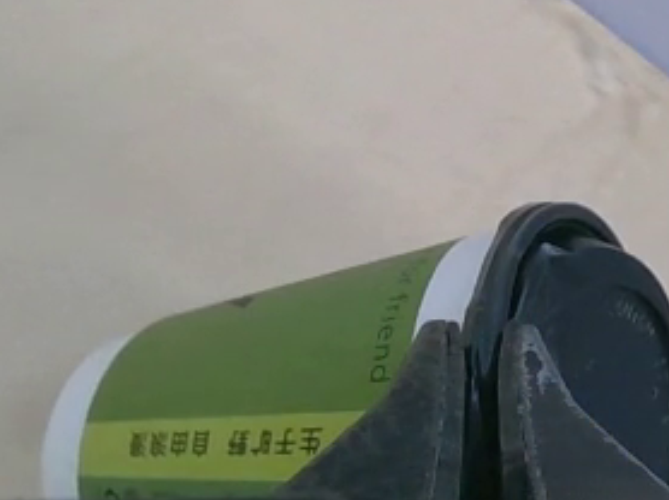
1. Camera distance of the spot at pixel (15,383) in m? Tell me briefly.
Approximately 0.295 metres.
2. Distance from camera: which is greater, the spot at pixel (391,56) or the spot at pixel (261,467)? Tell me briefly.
The more distant is the spot at pixel (391,56).
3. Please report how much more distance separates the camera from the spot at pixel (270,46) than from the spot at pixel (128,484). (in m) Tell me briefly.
Roughly 0.176 metres.
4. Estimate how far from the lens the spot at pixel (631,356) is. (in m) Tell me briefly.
0.167 metres or so.
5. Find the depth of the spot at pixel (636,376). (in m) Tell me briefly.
Somewhere near 0.169 metres.
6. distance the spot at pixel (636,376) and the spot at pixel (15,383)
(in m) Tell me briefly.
~0.194 metres
